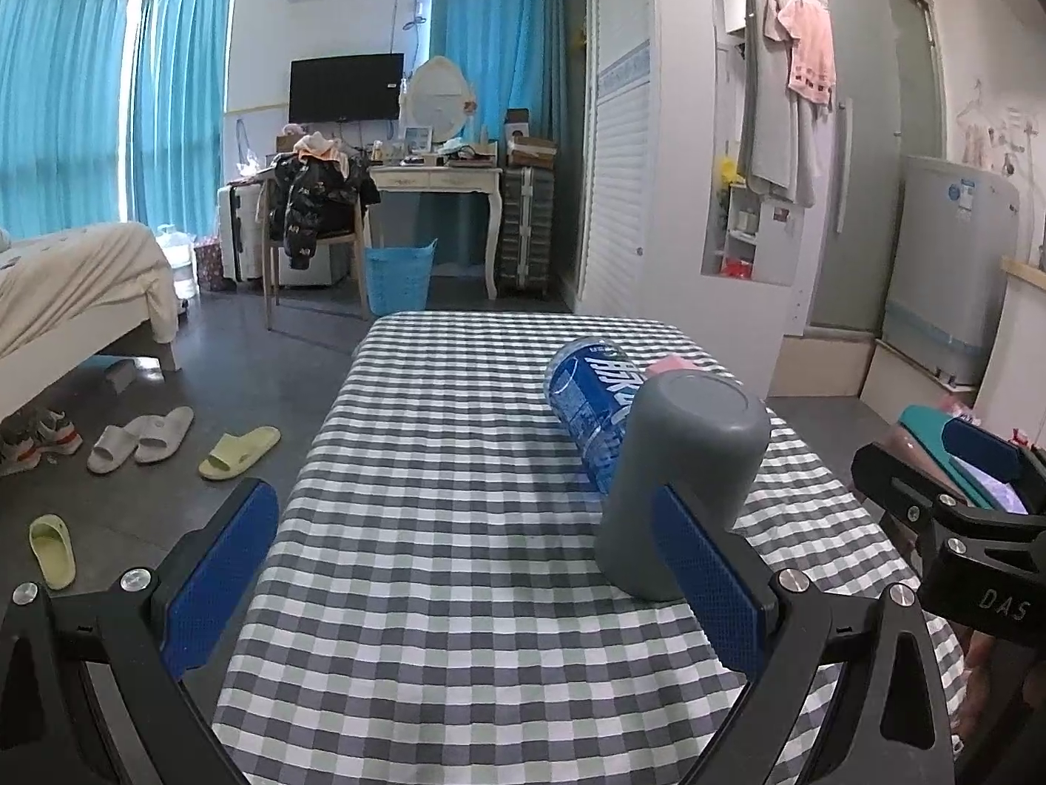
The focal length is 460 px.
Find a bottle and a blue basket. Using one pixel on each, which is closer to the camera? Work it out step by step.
Bottle: at (592, 383), depth ≈ 28.0 cm
Blue basket: at (395, 273), depth ≈ 201.8 cm
Compare the depths: 28.0 < 201.8
Closer: bottle
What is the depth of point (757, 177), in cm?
109.4
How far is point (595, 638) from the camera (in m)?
0.17
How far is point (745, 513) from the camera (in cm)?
24.0
